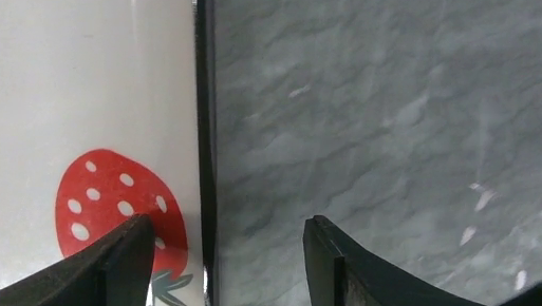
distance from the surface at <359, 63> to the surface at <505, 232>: 0.086 metres.
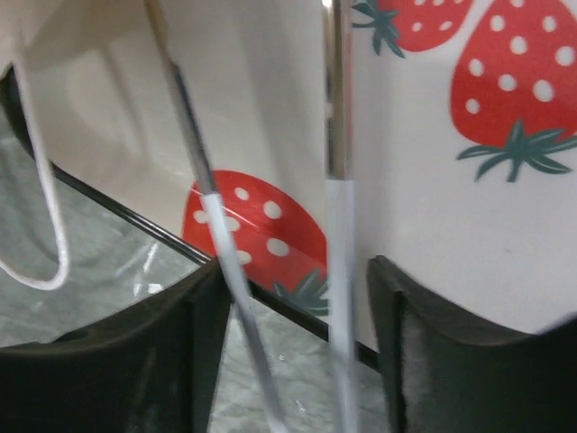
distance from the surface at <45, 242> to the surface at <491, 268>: 0.210 metres.
